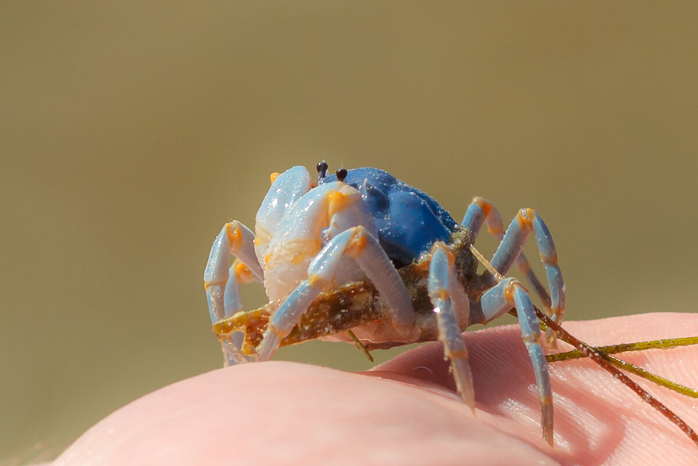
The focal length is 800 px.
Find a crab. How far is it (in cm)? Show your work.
Position in the image: (377, 272)
Edges: (209, 256), (564, 292)
Size in pixels = √((564 − 209)² + (292 − 256)²) = 357 px
Actual size ≈ 2.3 cm
Distance = focal length × actual size / size in pixels = 800 × 2.3 / 357 = 5.2 cm
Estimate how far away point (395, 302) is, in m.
0.051
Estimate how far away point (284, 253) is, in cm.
5.0
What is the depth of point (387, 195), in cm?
5.5
